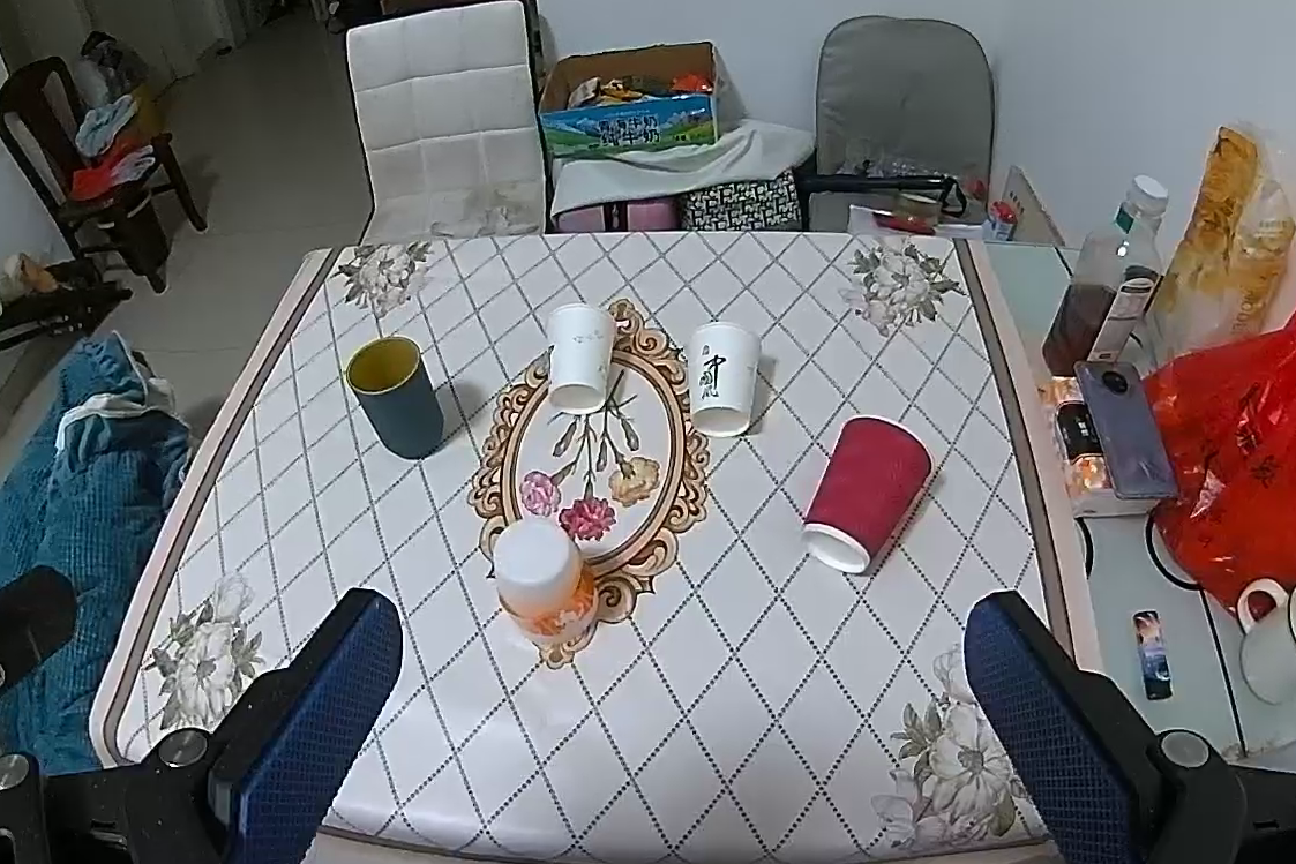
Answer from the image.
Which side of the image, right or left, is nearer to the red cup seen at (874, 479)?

right

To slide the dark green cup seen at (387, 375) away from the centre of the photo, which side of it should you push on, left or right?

right

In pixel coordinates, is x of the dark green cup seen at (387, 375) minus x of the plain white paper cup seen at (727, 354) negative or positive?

negative

